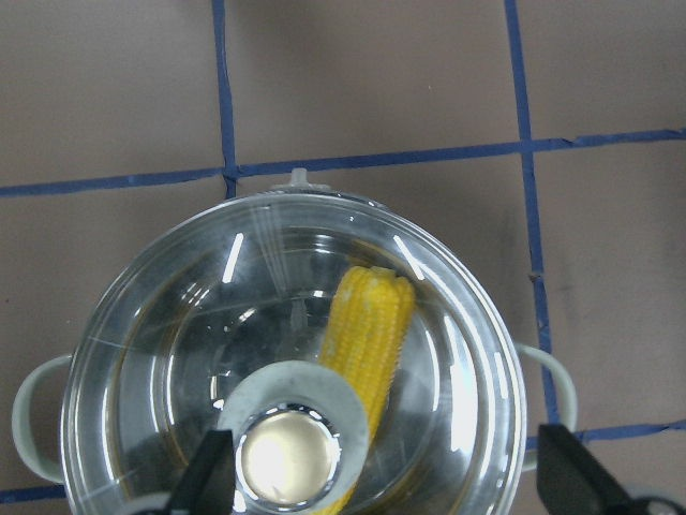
Now determine: the spot at (588, 466) or the spot at (417, 215), which is farther from the camera?

The spot at (417, 215)

How far does the camera sit from the chrome-and-cream knob at (283, 462) in millimeters?

Around 202mm

How far is the chrome-and-cream knob at (283, 462) away from the spot at (296, 196) in millimeters?

Around 132mm

Straight-line distance, the spot at (284, 398) to the spot at (144, 415) in millimeters?

Around 128mm

How far is the spot at (102, 396) to the spot at (588, 466) in millimeters?

Around 241mm

What's the depth of the spot at (144, 415) in this frame in millimeters?

Around 295mm

The spot at (102, 396) is it farther from camera than the spot at (284, 398)? Write 1 for yes and 0 for no.

1

What is the depth value of the spot at (296, 196) in millimeters?

Around 266mm

